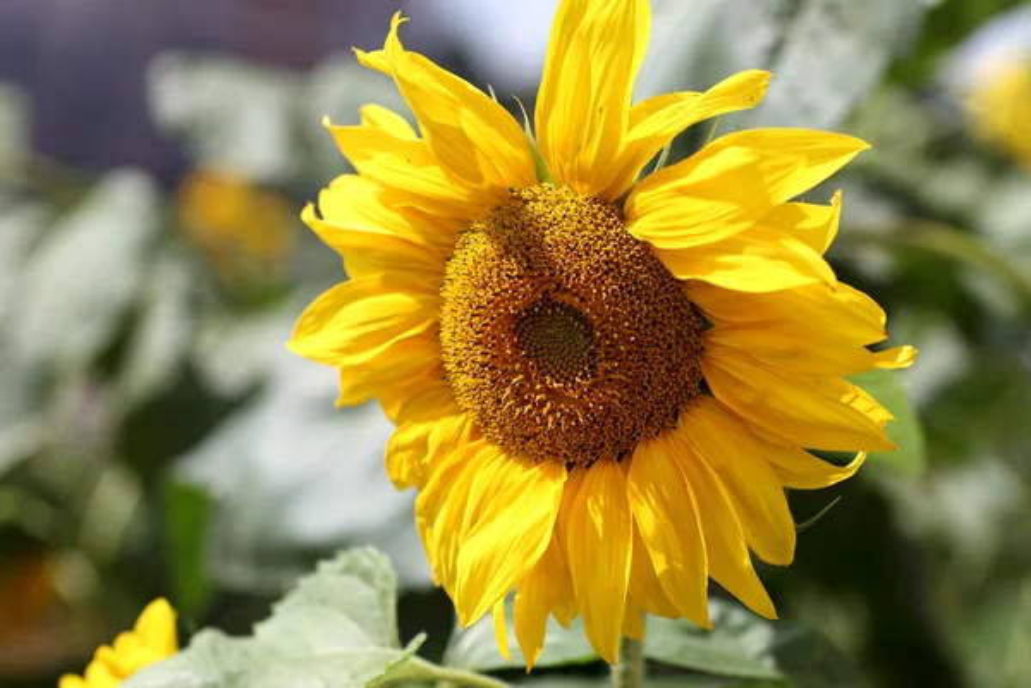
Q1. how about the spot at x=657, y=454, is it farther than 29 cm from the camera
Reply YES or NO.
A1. YES.

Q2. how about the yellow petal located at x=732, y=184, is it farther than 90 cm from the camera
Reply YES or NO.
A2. NO.

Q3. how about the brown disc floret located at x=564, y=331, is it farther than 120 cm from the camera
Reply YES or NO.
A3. NO.

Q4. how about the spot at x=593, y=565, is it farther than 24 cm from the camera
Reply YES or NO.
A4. YES.

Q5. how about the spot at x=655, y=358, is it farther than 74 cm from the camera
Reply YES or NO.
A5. NO.

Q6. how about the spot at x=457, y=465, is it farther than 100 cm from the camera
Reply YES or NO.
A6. NO.

